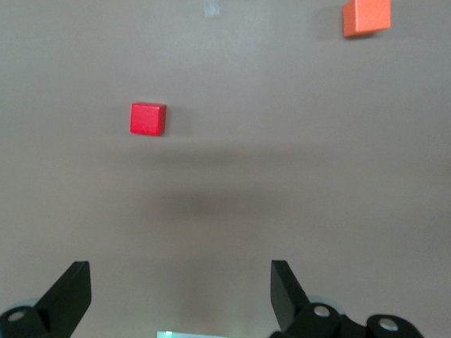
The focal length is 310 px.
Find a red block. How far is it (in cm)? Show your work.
Location: (148, 116)
Edges: (146, 134), (149, 103)
Size in pixels = sqrt((149 - 146)^2 + (134 - 103)^2) = 31 px
Real size: about 4.9 cm
Depth = focal length * real size / size in pixels = 310 * 4.9 / 31 = 49.0 cm
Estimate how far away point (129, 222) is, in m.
0.584
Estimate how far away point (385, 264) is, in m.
0.565
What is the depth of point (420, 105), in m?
0.503
